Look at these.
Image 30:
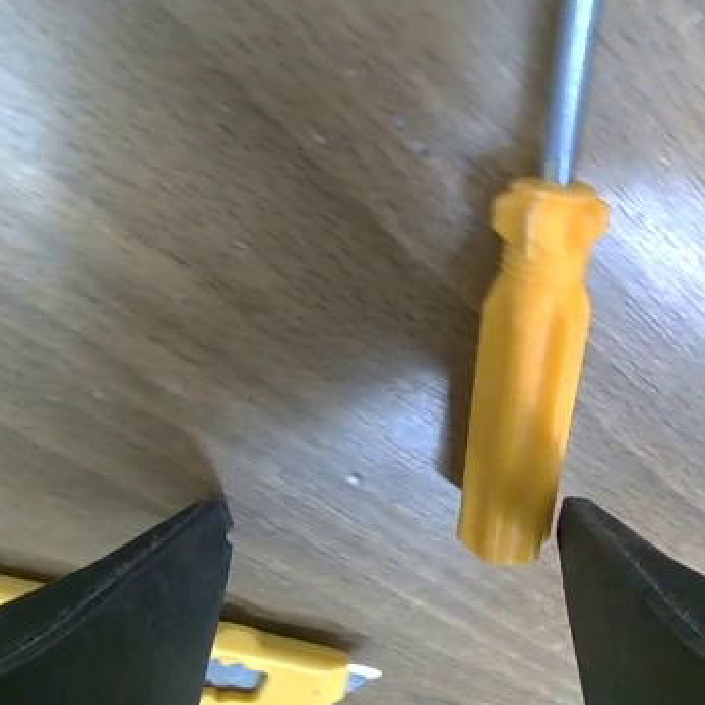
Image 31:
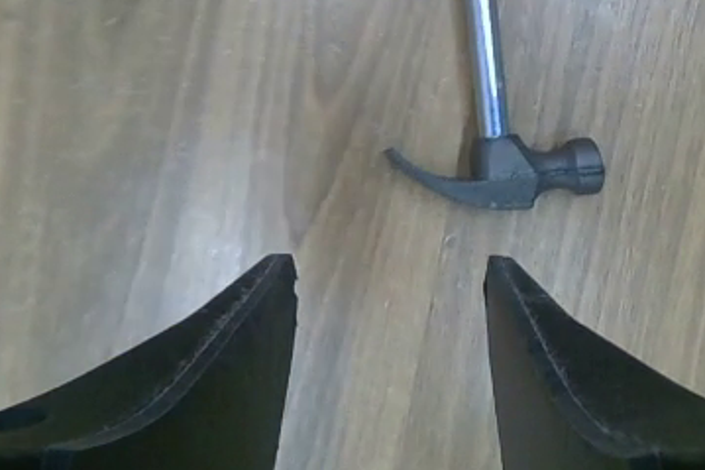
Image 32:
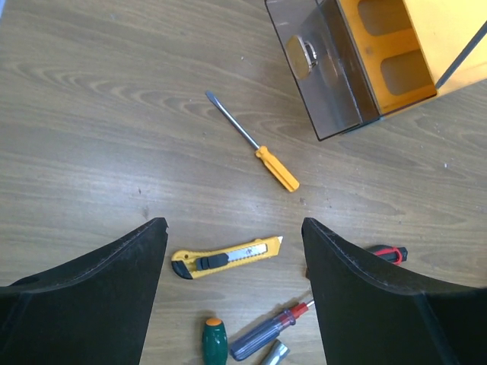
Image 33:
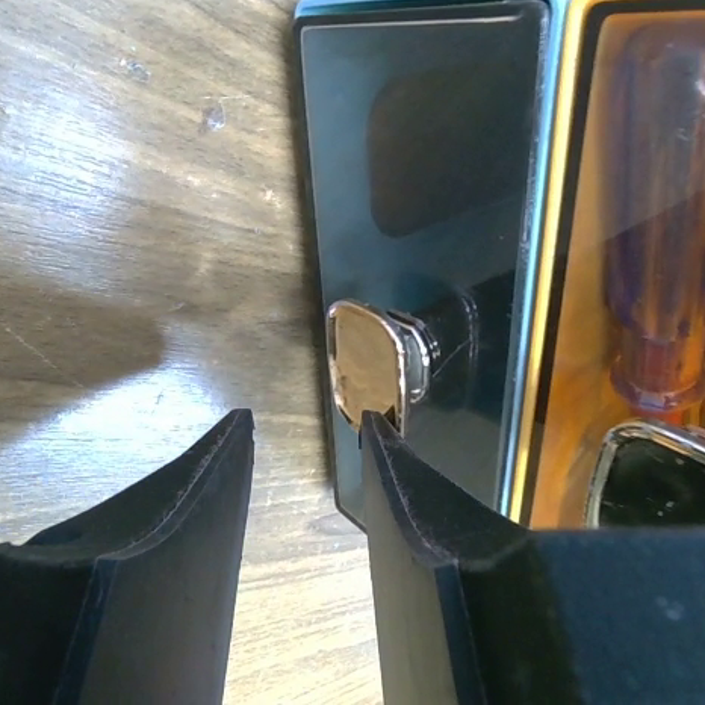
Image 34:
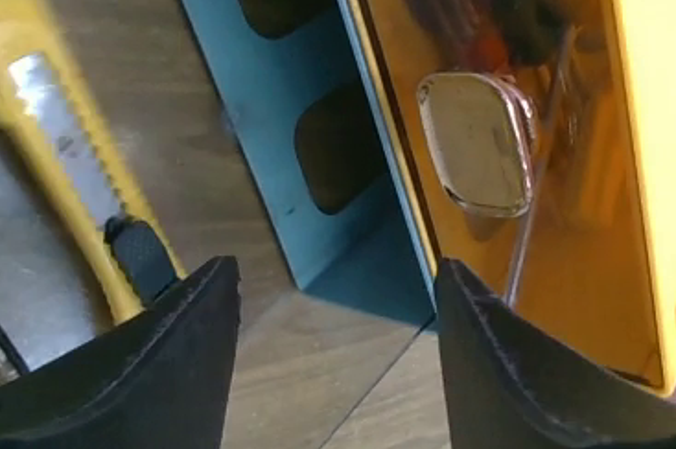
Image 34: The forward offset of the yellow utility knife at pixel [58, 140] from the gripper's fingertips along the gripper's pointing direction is 5.2 cm.
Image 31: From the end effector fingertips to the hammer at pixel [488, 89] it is 9.7 cm.
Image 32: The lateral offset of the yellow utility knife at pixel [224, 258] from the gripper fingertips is 1.7 cm left.
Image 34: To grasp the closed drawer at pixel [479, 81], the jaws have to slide right.
